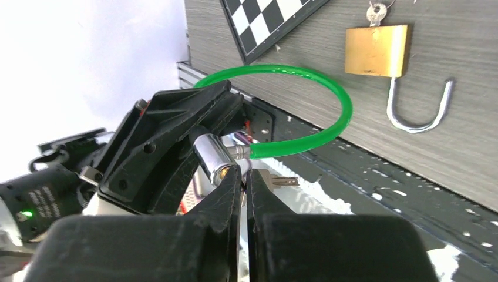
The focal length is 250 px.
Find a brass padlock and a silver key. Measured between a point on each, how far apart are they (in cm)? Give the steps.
Brass padlock: pixel (376, 43), depth ≈ 26.1 cm
Silver key: pixel (379, 16), depth ≈ 26.0 cm
Offset in the image plane ≈ 2.8 cm
Depth offset = 26.1 − 26.0 = 0.1 cm
Straight-line distance = √(offset in the image plane² + depth offset²) = √(2.8² + 0.1²) = 2.8 cm
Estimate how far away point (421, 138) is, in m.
0.272
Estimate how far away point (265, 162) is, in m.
0.526
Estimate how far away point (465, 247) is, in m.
0.272
